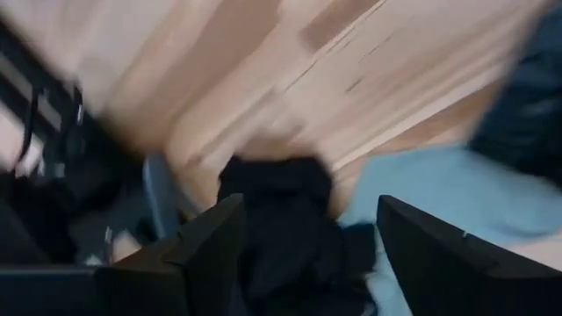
To avoid the grey-blue cloth near column 500, row 203, does the gripper go right or left? -> left
Horizontally in the image, is the black cloth near column 307, row 259 on the left or the right of the grey-blue cloth near column 500, row 203? -> left
Would the fingertips overshoot the black cloth near column 307, row 259 if the gripper advanced 5.4 inches? -> yep
Up or down in the image: which way must the grey-blue cloth near column 500, row 203 move to reach the black cloth near column 307, row 259? -> down
